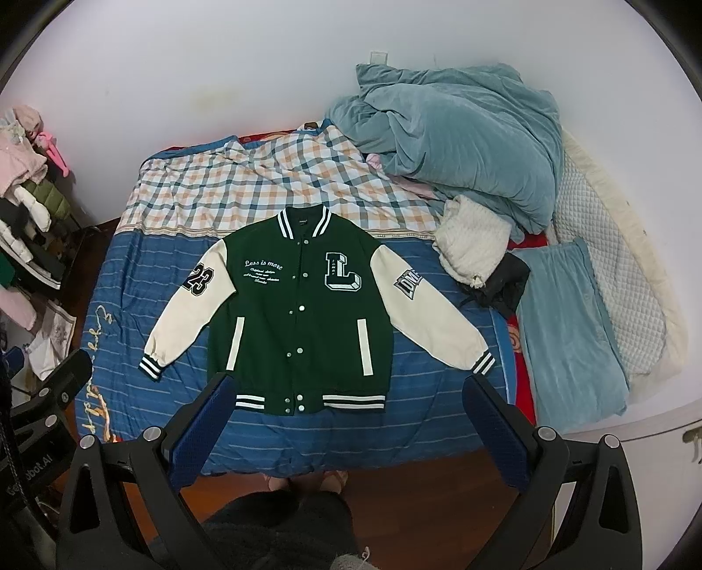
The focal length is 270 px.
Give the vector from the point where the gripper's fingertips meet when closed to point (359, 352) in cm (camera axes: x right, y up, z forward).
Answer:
(2.0, -10.6, 55.2)

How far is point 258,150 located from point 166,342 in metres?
0.889

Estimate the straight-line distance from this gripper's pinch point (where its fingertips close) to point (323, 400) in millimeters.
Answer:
526

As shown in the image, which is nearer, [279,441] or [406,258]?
[279,441]

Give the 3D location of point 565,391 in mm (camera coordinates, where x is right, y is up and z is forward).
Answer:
(634, -281, 577)

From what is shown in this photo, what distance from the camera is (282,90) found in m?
0.948

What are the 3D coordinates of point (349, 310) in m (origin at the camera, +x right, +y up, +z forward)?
(-0.004, -0.038, 0.733)

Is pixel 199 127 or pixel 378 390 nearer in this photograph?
pixel 378 390

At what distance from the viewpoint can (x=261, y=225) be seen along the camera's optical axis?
0.844 meters

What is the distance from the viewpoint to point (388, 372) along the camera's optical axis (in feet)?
2.163

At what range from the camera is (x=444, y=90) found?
2.413 ft

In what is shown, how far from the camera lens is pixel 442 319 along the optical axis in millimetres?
739

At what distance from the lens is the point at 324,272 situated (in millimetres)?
782

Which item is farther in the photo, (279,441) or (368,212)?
(368,212)

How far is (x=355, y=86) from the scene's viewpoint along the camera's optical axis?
38.39 inches

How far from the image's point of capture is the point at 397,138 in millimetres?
812

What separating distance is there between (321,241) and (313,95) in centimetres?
79.3

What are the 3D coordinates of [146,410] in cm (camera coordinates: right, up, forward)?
(-57.2, -31.8, 54.1)

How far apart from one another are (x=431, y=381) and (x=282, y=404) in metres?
0.377

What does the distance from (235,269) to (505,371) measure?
2.786 ft

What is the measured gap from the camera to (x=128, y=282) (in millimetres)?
704

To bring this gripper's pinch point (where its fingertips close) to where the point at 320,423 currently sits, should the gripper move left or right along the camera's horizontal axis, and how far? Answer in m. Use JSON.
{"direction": "left", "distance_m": 0.074}

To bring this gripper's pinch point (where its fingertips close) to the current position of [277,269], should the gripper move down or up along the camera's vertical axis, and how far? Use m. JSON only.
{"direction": "up", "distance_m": 0.115}

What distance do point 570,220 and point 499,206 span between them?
0.318m

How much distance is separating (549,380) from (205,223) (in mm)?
1244
